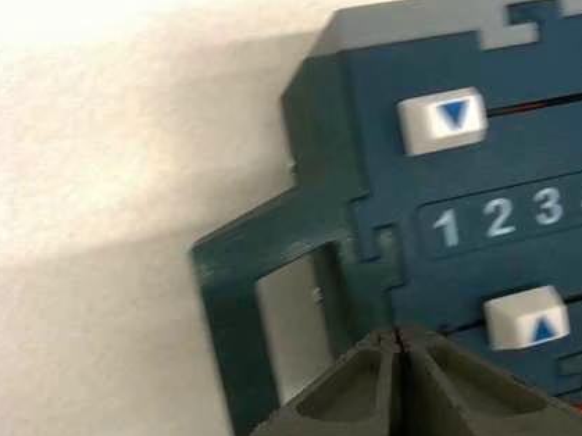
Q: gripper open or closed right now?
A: The gripper looks closed, with its fingertips together.
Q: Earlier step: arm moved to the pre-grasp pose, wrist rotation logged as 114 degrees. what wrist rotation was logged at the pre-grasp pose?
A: The logged wrist rotation was 114 degrees.
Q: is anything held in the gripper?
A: No, I don't see anything held in the gripper.
Q: Which one is more in the foreground, pixel [575, 128] or pixel [265, 181]?
A: Pixel [575, 128].
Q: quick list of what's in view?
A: blue and grey panel, white knobs, printed numbers, pale surface, gripper fingers
